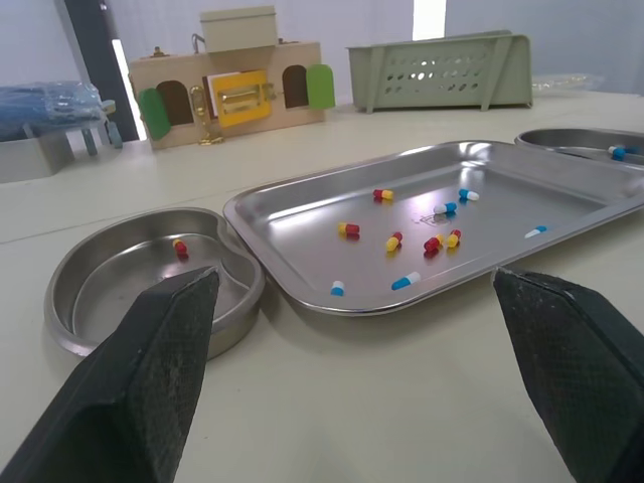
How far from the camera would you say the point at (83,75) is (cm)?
75.9 centimetres

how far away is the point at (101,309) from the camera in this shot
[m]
0.237 metres

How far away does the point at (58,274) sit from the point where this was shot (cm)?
23.3 centimetres

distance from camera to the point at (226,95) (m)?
0.591 metres

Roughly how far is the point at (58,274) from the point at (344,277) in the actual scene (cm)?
17.2 centimetres

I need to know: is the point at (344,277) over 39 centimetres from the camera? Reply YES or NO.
NO

